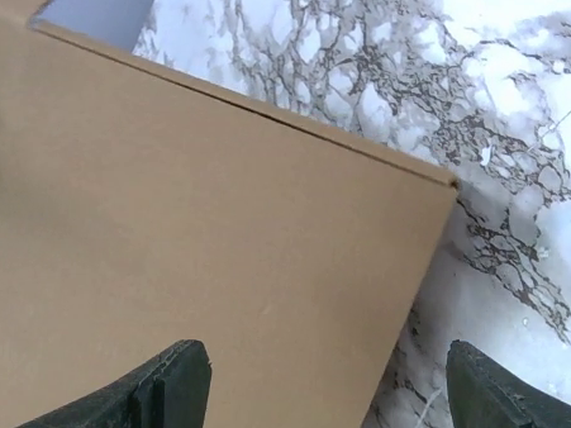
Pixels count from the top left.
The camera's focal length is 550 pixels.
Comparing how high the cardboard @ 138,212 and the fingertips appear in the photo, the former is higher.
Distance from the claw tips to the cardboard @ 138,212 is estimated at 4.8 inches.
